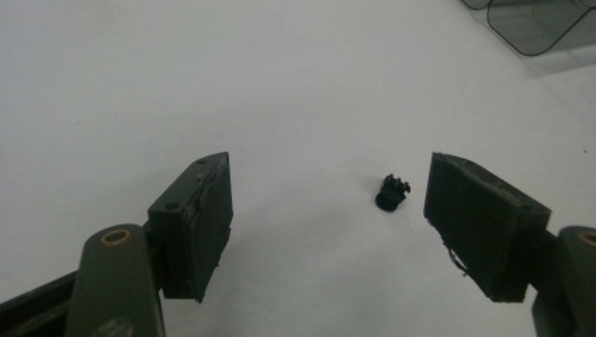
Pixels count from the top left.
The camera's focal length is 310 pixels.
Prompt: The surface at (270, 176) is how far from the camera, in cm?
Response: 13.7

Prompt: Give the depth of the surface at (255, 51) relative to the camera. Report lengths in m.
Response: 0.181

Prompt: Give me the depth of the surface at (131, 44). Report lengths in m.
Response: 0.165

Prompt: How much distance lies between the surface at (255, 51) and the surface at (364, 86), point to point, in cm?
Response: 6.9

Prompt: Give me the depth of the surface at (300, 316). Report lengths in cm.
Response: 10.8

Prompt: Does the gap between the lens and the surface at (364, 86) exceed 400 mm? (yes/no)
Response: No.

